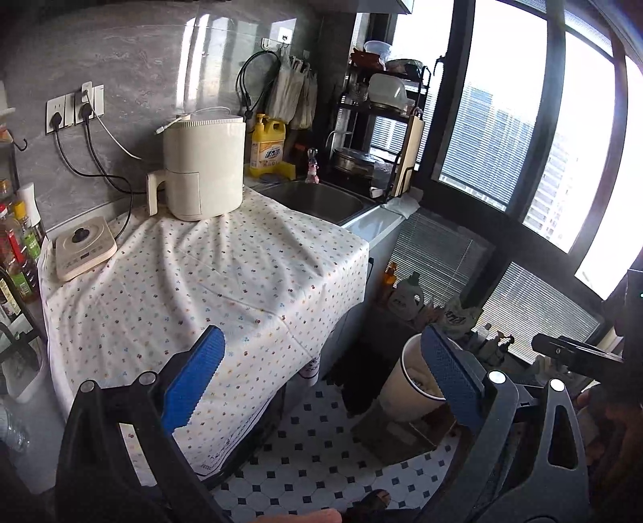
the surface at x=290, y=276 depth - 46.9 cm
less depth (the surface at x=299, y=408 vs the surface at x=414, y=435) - The surface at x=414, y=435
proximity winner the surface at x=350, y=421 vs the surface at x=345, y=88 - The surface at x=345, y=88
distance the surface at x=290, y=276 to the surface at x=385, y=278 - 79.3 cm
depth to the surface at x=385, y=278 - 116.8 cm
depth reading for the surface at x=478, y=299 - 100.4 cm
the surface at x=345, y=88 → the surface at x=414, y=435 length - 135.1 cm
